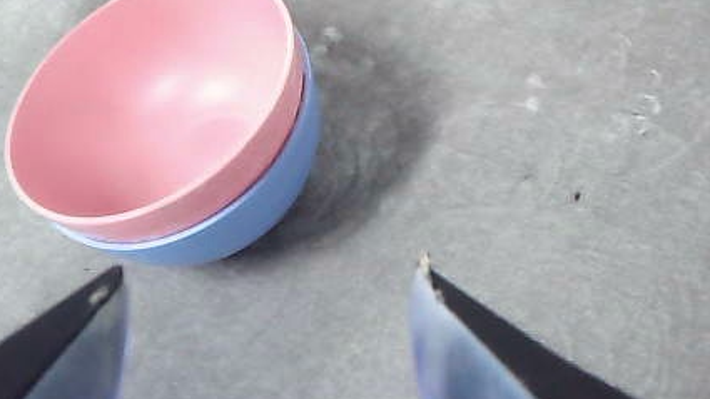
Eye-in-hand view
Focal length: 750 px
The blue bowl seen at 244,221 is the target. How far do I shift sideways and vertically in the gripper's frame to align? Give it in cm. 1.0 to the left / 6.9 down
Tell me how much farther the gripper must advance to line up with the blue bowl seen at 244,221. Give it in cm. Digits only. 15.7
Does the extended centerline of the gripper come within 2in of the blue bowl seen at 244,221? nope
